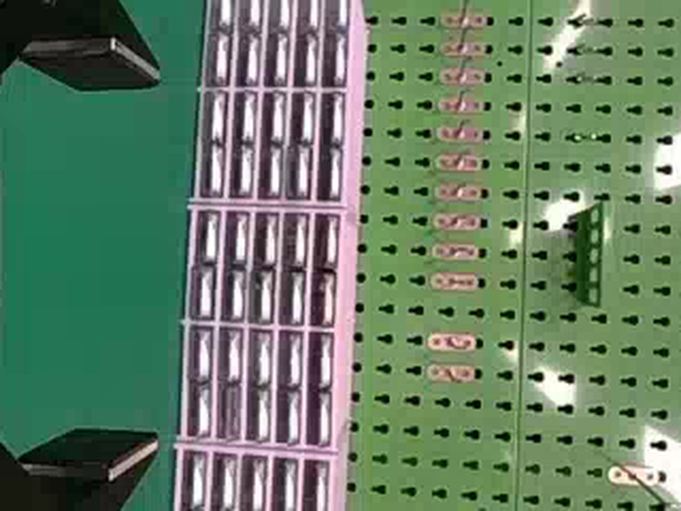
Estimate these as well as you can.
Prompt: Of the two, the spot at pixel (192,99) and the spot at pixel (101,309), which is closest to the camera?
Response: the spot at pixel (101,309)

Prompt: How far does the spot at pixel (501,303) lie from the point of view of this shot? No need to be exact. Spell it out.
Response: seven hundred twenty-nine millimetres

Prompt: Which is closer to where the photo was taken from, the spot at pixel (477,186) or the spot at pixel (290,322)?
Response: the spot at pixel (290,322)

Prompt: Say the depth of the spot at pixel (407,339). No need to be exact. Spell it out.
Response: seven hundred forty-nine millimetres

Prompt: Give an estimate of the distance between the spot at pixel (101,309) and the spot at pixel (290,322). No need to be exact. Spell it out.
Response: two hundred twenty-five millimetres

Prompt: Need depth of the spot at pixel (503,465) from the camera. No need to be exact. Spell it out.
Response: seven hundred fifteen millimetres

